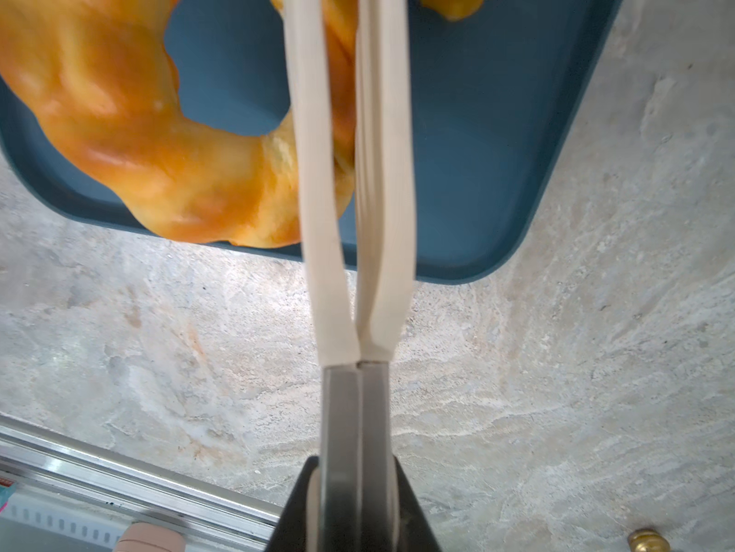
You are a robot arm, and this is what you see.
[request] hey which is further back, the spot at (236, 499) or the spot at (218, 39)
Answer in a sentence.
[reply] Looking at the spot at (236, 499) and the spot at (218, 39), the one further back is the spot at (236, 499).
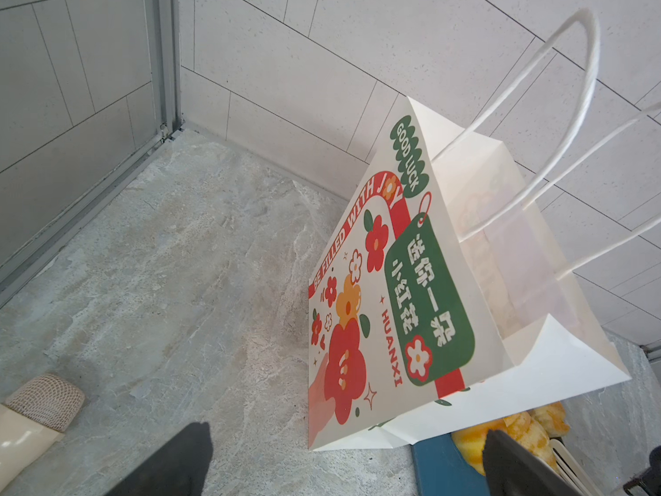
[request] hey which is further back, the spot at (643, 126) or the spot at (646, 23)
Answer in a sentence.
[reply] Looking at the spot at (643, 126) and the spot at (646, 23), the one further back is the spot at (643, 126).
